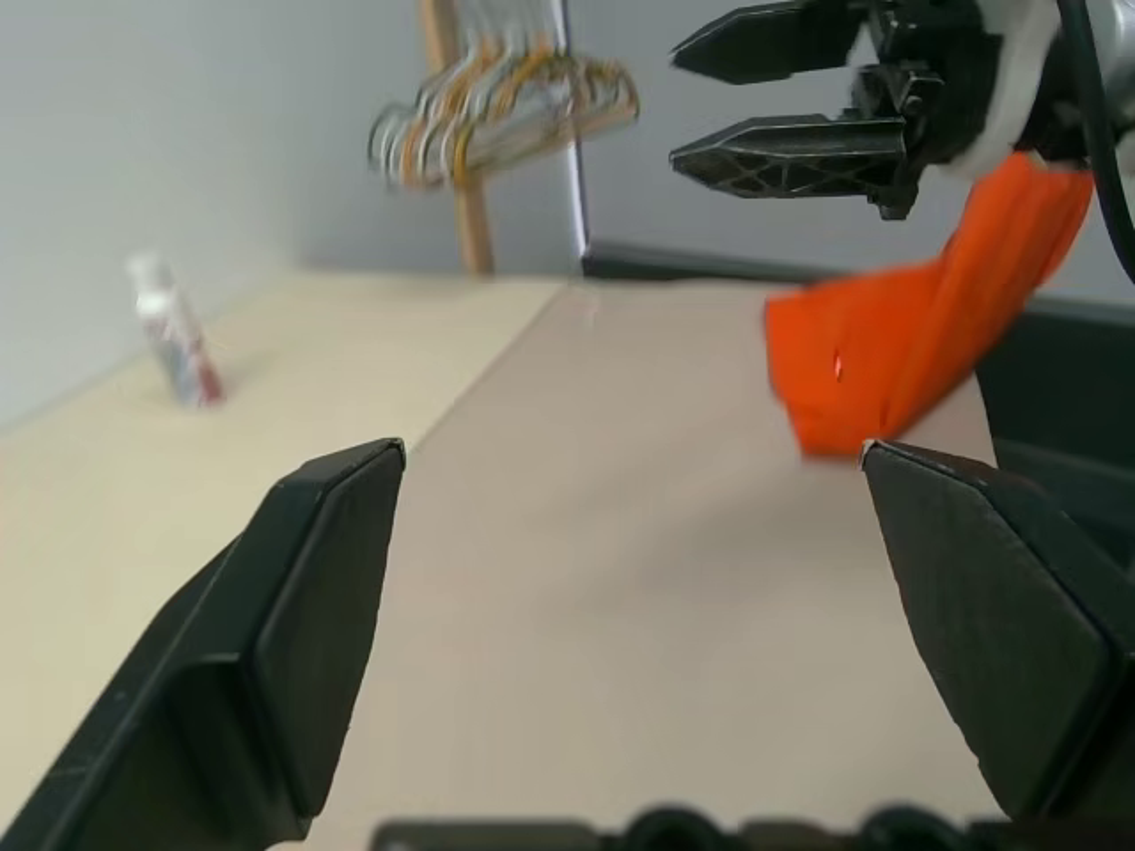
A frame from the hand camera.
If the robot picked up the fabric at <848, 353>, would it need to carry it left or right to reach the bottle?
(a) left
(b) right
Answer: a
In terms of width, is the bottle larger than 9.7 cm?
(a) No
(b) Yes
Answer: a
